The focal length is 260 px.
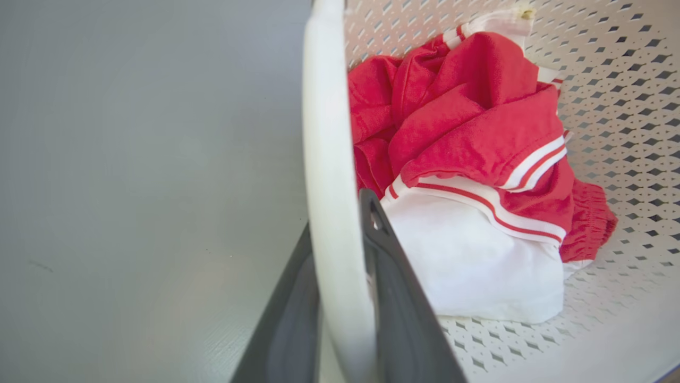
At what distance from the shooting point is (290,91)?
201mm

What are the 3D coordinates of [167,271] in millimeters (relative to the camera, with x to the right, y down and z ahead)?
(-118, 61, 174)

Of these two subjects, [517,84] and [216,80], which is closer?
[517,84]

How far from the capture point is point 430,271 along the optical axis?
153mm

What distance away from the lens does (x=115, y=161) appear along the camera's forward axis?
0.166m

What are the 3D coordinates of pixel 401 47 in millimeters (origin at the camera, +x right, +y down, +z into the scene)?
(43, -92, 175)

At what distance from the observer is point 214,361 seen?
7.16 inches

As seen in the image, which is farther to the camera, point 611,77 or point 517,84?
point 611,77

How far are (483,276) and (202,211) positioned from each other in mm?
189

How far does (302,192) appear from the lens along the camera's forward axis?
0.202m

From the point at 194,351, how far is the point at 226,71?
0.203 m

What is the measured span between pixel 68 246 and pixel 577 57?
0.395m

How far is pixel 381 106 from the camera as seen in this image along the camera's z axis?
0.565 feet

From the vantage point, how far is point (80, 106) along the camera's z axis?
16.1cm

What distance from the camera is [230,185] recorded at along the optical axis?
0.615 ft

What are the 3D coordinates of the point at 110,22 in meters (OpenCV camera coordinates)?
(-0.155, -0.109, 0.166)

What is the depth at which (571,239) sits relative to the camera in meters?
0.168

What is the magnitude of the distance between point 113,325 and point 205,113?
0.511ft

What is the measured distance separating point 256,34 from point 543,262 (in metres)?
0.250

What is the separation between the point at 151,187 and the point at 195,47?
0.103 metres
